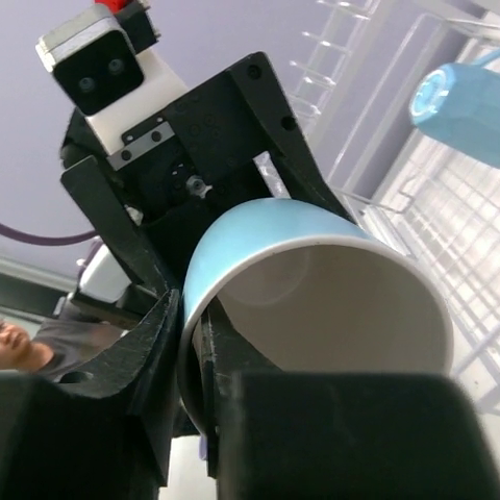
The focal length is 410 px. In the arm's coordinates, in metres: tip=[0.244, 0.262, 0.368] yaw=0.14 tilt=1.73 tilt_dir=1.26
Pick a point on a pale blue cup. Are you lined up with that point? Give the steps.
Pale blue cup: pixel (321, 297)
Going straight down, the gripper lands at: (372, 358)
Gap right in the picture ≈ 0.001 m
Gap up in the picture ≈ 0.040 m
Picture right, in the arm's axes = (cos(yaw), sin(yaw)) = (cos(0.14), sin(0.14)) = (0.990, 0.140)
Picture up, in the arm's axes = (-sin(yaw), cos(yaw)) = (-0.140, 0.990)
Move = gap right × picture right + gap up × picture up = 0.001 × (0.990, 0.140) + 0.040 × (-0.140, 0.990) = (-0.005, 0.040) m
Goal = tip + move = (0.244, 0.262) + (-0.005, 0.040) = (0.239, 0.302) m
Length of the move = √((-0.005)² + 0.040²) = 0.040 m
Lined up (within 0.02 m)? 0.040 ≥ 0.02, so no
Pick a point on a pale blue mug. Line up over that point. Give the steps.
Pale blue mug: pixel (472, 108)
Going straight down, the gripper lands at: (372, 358)
Gap right in the picture ≈ 0.135 m
Gap up in the picture ≈ 0.275 m
Picture right, in the arm's axes = (cos(yaw), sin(yaw)) = (cos(0.14), sin(0.14)) = (0.990, 0.140)
Picture up, in the arm's axes = (-sin(yaw), cos(yaw)) = (-0.140, 0.990)
Move = gap right × picture right + gap up × picture up = 0.135 × (0.990, 0.140) + 0.275 × (-0.140, 0.990) = (0.095, 0.291) m
Goal = tip + move = (0.244, 0.262) + (0.095, 0.291) = (0.339, 0.553) m
Length of the move = √(0.095² + 0.291²) = 0.306 m
Lined up already (within 0.02 m)? 0.306 ≥ 0.02, so no
